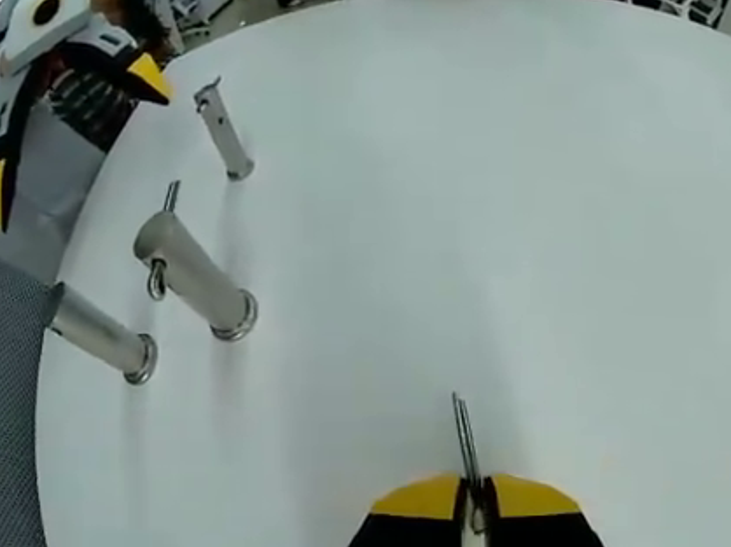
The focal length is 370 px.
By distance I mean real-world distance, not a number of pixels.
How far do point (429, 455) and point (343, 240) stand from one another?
4.12 inches

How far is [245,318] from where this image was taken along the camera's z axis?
0.535 ft

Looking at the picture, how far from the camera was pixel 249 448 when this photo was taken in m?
0.134

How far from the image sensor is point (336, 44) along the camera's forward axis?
317 millimetres

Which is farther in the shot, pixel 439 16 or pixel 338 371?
pixel 439 16

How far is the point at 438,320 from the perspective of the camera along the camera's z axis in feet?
0.483

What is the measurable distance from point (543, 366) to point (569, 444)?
0.109 feet

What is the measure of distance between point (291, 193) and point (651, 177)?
0.702 ft

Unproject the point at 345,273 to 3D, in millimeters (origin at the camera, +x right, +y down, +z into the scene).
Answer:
(-9, 0, 168)

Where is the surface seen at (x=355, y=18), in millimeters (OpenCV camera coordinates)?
(-31, -296, 359)

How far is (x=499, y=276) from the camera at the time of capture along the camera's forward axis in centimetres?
15.3

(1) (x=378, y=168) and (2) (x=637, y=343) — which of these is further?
(1) (x=378, y=168)

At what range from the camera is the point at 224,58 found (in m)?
0.366

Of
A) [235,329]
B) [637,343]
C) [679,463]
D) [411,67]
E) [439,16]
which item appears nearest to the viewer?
[679,463]

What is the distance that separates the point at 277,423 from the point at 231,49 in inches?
17.16

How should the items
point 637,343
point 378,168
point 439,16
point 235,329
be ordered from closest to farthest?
point 637,343
point 235,329
point 378,168
point 439,16

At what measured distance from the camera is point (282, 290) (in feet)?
0.557

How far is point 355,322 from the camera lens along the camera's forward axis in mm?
154

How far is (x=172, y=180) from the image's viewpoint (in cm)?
24.2

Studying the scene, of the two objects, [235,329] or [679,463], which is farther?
[235,329]

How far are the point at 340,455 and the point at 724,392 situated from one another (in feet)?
0.564

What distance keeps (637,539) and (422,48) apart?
368 mm

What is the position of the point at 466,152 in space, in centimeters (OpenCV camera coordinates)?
(5.4, -7.0, 19.9)
